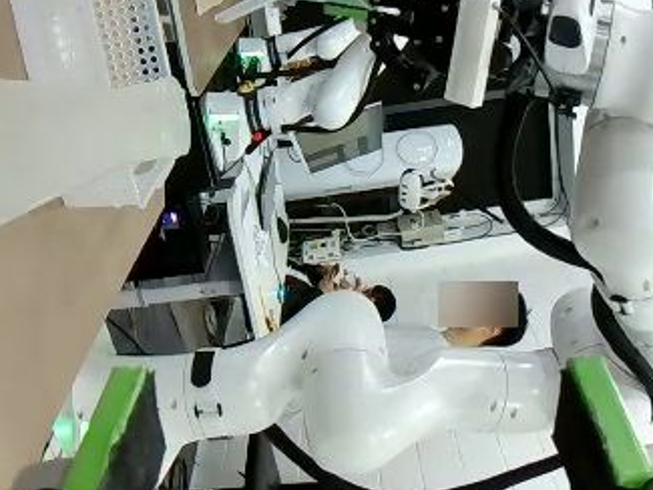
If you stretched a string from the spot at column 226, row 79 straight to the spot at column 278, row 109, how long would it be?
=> ~0.53 m
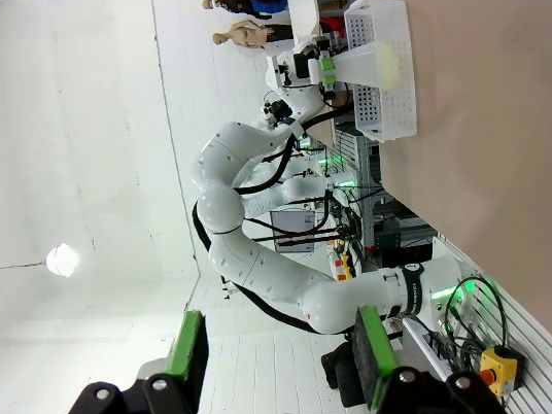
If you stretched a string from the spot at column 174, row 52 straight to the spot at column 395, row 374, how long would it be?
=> ~4.61 m
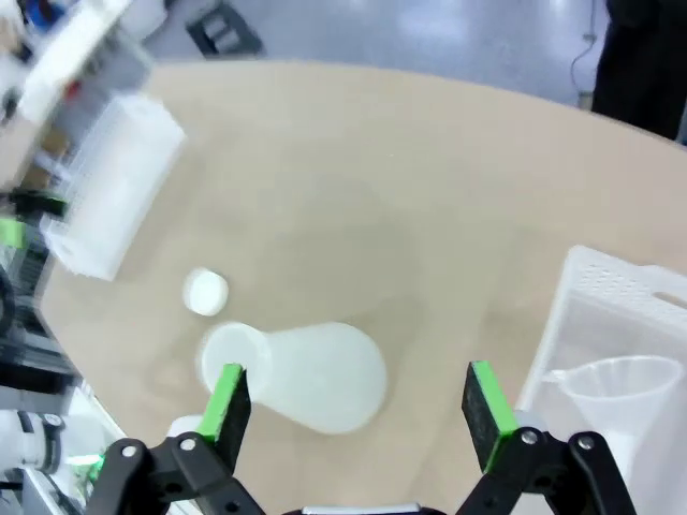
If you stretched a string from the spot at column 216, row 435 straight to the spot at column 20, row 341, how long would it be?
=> ~2.04 m
